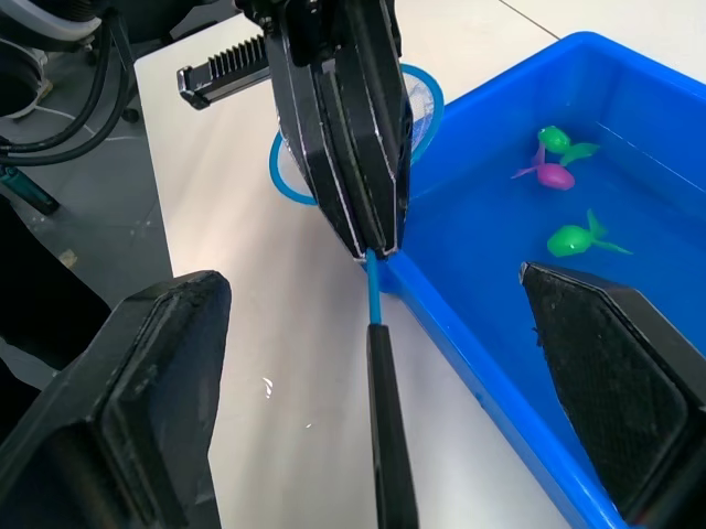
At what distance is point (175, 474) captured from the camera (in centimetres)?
6.4

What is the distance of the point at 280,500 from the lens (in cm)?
22.8

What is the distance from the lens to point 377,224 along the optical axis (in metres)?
0.114

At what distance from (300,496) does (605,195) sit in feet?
0.834

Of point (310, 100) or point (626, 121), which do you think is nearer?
point (310, 100)

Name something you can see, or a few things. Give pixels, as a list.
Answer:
- small blue-rimmed net (374, 291)

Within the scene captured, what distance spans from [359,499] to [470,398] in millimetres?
78

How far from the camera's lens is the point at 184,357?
0.065m

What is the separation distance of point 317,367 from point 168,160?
28.3 cm

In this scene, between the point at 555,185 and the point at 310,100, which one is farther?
the point at 555,185

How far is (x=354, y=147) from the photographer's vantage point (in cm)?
11.2

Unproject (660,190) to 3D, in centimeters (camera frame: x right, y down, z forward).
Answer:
(18.8, -4.5, 26.4)

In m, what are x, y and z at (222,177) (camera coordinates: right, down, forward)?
(-0.121, -0.078, 0.391)

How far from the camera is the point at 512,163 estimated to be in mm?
299

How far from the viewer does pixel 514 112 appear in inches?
11.28

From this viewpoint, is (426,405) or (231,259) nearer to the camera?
(426,405)

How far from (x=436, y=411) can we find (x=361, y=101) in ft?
0.582

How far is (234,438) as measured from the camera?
255 millimetres
